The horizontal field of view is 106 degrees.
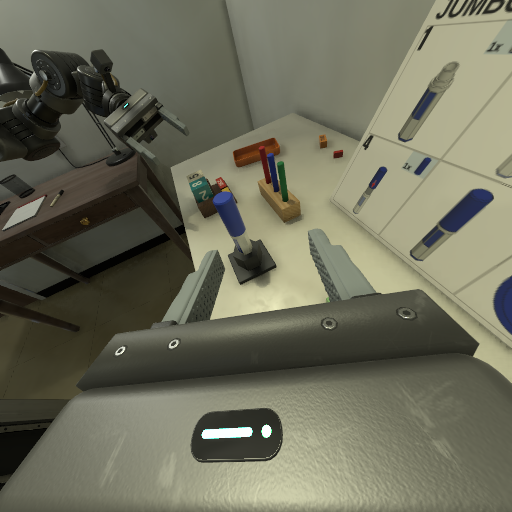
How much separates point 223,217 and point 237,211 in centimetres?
2.3

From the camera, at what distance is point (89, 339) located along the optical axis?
132.5 cm

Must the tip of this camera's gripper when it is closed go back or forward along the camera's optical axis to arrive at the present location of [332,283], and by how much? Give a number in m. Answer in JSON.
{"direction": "back", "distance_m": 0.062}

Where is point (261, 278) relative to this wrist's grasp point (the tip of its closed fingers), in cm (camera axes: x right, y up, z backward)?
(0.4, -4.7, -21.7)

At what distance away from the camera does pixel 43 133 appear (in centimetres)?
48.7

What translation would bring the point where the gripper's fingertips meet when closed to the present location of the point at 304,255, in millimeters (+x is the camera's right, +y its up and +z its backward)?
(89, -3, -224)

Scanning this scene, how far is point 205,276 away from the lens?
12.2 centimetres

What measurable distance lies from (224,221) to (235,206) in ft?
0.096

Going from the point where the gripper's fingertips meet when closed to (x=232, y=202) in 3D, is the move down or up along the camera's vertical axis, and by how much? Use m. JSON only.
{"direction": "up", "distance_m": 0.071}

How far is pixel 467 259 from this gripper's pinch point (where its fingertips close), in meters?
0.289

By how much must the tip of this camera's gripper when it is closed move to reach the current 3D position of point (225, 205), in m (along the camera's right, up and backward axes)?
(-0.048, 0.066, -0.112)

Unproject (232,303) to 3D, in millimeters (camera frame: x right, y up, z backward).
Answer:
(-43, -88, -353)

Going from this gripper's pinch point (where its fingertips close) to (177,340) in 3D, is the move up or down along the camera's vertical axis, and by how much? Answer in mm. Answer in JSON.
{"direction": "down", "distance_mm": 33}

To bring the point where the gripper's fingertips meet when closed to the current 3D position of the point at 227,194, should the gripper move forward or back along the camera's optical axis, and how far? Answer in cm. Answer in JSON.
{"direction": "forward", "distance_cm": 11.9}

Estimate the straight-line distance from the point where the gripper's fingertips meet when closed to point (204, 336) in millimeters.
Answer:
97

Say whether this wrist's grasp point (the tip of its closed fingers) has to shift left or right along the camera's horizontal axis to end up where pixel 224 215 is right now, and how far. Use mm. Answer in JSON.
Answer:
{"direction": "left", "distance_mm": 52}

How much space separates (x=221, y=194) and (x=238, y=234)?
0.068 m

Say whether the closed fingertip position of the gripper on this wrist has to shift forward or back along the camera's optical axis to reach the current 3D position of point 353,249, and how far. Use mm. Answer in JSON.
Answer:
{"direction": "forward", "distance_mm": 206}

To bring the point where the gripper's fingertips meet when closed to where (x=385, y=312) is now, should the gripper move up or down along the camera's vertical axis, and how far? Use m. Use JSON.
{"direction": "down", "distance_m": 0.020}

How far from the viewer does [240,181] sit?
594 mm
